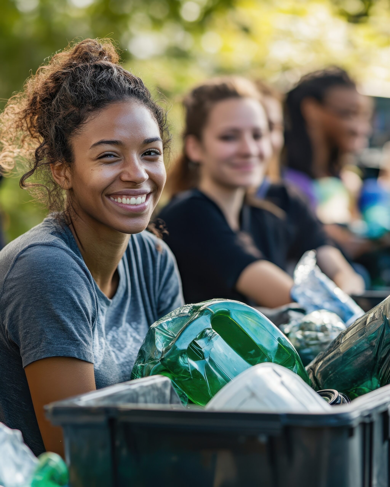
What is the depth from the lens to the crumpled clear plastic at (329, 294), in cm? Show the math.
Edges: (298, 261), (351, 324)
Physical size across the view ≈ 10.8 cm
Size in the image = √((351 - 298)² + (324 - 261)²) = 82 px
Focal length ≈ 2250 px
Depth = focal length · physical size / size in the image = 2250 · 10.8 / 82 = 296.3 cm
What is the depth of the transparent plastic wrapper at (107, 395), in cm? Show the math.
Edges: (46, 407), (181, 403)
Physical size across the view ≈ 14.9 cm
Size in the image = √((181 - 46)² + (407 - 403)²) = 135 px
Depth = focal length · physical size / size in the image = 2250 · 14.9 / 135 = 248.3 cm
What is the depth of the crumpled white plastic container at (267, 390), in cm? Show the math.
Edges: (206, 404), (330, 408)
Physical size across the view ≈ 13.6 cm
Size in the image = √((330 - 206)² + (408 - 404)²) = 124 px
Depth = focal length · physical size / size in the image = 2250 · 13.6 / 124 = 246.8 cm
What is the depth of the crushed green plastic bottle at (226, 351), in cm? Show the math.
Edges: (131, 377), (291, 344)
Physical size across the view ≈ 19.1 cm
Size in the image = √((291 - 131)² + (377 - 344)²) = 163 px
Depth = focal length · physical size / size in the image = 2250 · 19.1 / 163 = 263.7 cm
